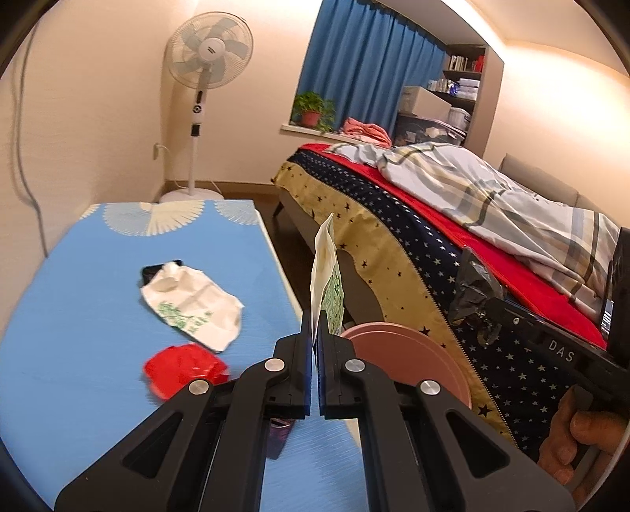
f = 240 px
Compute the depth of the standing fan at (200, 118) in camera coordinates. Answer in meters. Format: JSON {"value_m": 1.028}
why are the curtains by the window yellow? they're not yellow, they're blue
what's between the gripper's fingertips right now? a thin white and green wrapper
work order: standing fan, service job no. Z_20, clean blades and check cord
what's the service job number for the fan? the service job number for the fan is Z_20.
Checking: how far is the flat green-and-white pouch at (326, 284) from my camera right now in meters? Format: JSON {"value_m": 0.125}
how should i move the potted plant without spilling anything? keep it upright, hold the pot
